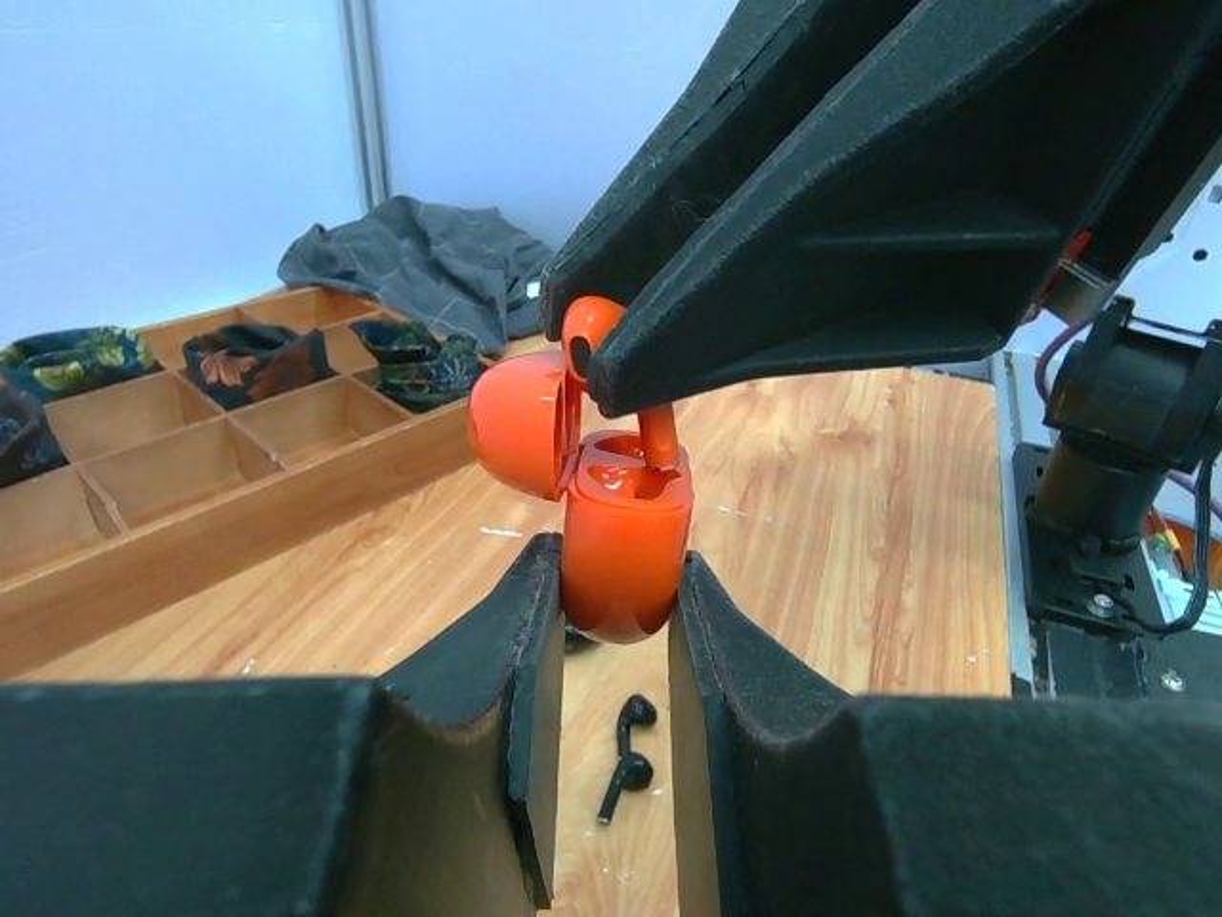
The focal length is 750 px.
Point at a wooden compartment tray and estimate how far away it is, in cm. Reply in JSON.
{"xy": [180, 491], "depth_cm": 46.0}
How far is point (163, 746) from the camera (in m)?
0.032
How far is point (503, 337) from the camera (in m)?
0.667
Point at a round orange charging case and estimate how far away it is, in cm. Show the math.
Position in the image: (621, 478)
Endpoints: (535, 354), (666, 620)
Span in pixels = √((666 - 535)² + (620 - 354)²) = 297 px
Real span ≈ 4.7 cm
Distance = focal length · real span / span in pixels = 750 · 4.7 / 297 = 11.9 cm
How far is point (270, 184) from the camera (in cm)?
77.5
